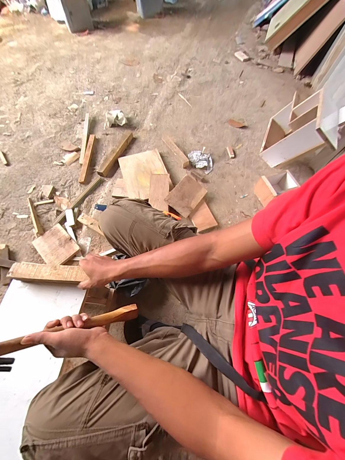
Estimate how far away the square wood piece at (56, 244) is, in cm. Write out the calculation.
Opposite edges: (45, 232), (66, 261)
Real span ≈ 16.8 cm
Apparent span = √((66 - 45)² + (261 - 232)²) = 36 px
Focal length ≈ 180 px
Depth = focal length × real span / apparent span = 180 × 16.8 / 36 = 84.0 cm
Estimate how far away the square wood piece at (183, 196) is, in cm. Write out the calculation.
Opposite edges: (198, 181), (174, 209)
Real span ≈ 18.8 cm
Apparent span = √((198 - 174)² + (209 - 181)²) = 37 px
Depth = focal length × real span / apparent span = 180 × 18.8 / 37 = 91.5 cm
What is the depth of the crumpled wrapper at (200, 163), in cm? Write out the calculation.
Opposite edges: (189, 160), (212, 160)
Real span ≈ 13.7 cm
Apparent span = 212 - 189 = 23 px
Depth = focal length × real span / apparent span = 180 × 13.7 / 23 = 107.2 cm
